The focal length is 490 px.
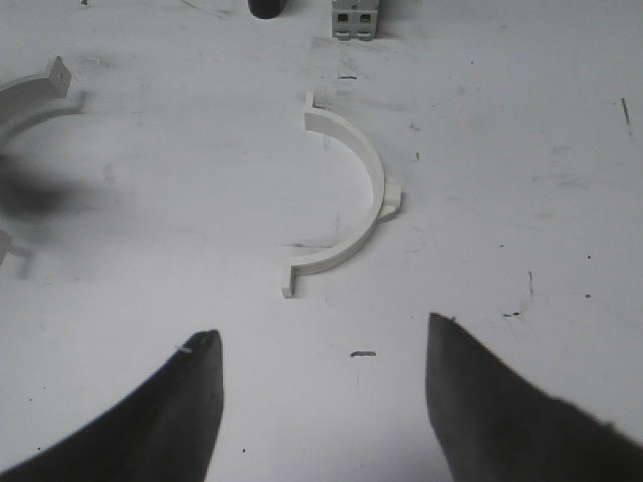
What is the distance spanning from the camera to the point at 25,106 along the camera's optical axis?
383 mm

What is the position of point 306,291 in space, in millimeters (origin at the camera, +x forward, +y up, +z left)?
(322, -41, 7)

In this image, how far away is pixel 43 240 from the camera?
338mm

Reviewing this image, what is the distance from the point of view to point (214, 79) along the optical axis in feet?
1.29

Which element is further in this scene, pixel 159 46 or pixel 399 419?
pixel 159 46

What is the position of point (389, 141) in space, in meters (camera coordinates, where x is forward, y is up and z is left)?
(0.369, 0.066, -0.053)

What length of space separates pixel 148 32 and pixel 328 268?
0.26 metres

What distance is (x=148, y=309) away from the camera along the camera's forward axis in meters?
0.32

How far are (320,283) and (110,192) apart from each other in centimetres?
16.4

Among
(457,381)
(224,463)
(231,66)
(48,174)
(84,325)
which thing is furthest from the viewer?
(231,66)

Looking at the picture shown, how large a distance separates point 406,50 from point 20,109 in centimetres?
30.5

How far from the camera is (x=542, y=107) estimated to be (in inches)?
14.88

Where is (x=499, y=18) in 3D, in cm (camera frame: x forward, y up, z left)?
(41.6, 17.6, -15.1)

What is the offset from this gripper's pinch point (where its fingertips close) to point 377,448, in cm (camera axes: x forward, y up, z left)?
(16.7, -9.3, -3.1)

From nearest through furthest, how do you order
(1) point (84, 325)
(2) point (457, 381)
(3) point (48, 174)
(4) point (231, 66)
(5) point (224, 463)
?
(2) point (457, 381), (5) point (224, 463), (1) point (84, 325), (3) point (48, 174), (4) point (231, 66)

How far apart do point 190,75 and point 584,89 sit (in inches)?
12.08

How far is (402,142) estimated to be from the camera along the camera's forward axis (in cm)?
36.9

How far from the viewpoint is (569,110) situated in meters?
0.38

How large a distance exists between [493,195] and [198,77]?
243 mm

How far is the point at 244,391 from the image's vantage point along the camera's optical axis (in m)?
0.30

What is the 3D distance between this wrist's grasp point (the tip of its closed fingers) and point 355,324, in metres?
0.20

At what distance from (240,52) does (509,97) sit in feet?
0.71

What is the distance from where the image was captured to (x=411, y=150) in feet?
1.20

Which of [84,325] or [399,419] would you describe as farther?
[84,325]

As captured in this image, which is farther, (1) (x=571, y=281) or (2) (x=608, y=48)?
(2) (x=608, y=48)

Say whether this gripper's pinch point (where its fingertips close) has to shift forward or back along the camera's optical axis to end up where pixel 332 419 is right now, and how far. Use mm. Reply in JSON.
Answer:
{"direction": "forward", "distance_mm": 173}

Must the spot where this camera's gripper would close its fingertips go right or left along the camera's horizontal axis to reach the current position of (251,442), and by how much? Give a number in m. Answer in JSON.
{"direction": "left", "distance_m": 0.041}
